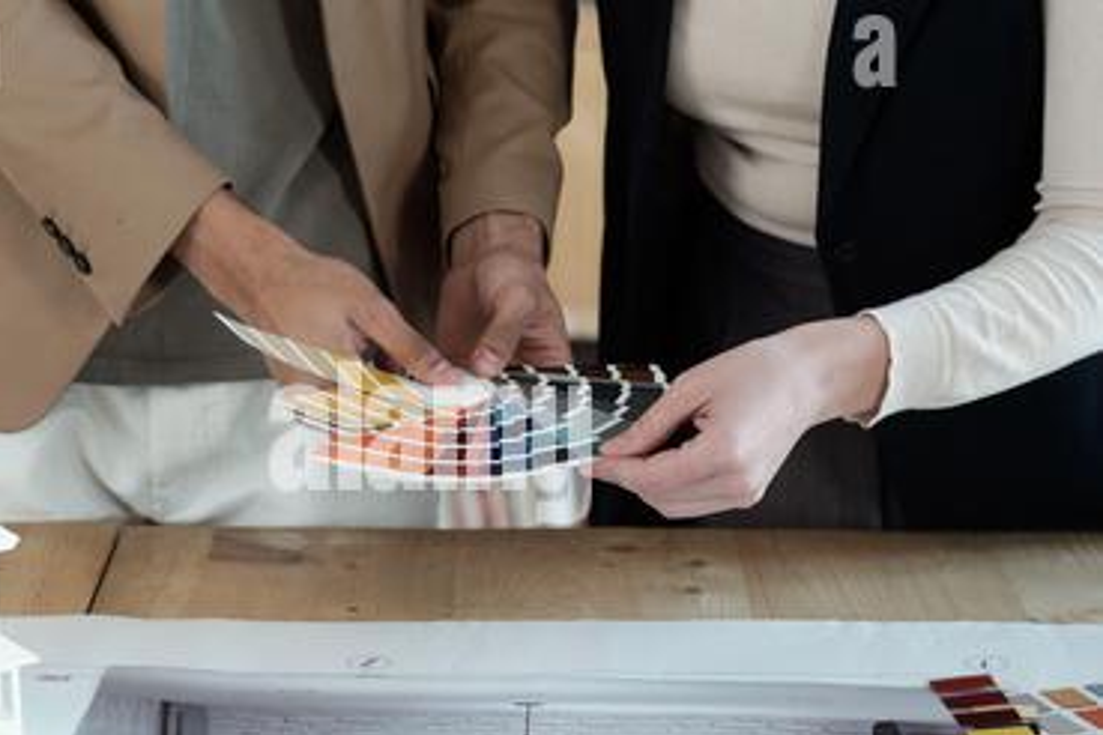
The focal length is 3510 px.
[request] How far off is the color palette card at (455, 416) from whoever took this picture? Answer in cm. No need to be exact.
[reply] about 216 centimetres
